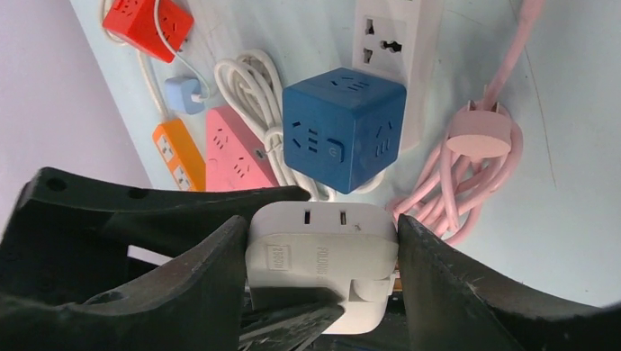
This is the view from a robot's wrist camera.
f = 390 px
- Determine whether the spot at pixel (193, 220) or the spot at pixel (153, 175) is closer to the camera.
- the spot at pixel (193, 220)
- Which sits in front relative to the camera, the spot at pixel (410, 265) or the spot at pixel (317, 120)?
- the spot at pixel (410, 265)
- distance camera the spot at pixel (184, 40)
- about 477 mm
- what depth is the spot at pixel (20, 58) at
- about 698 mm
